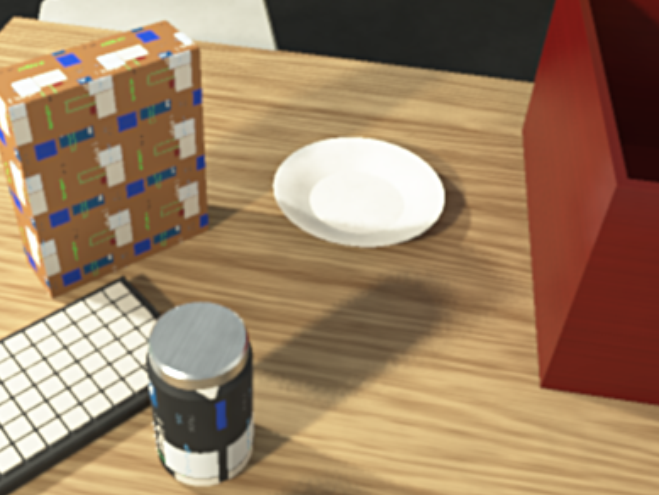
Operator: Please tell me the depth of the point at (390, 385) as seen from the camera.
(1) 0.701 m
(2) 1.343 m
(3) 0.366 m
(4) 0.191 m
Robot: 1
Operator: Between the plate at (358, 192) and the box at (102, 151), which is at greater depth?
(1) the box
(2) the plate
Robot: 2
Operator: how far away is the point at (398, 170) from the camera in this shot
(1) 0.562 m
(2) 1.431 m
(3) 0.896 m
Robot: 3
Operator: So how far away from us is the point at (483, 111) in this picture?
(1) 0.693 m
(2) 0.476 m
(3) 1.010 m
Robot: 3
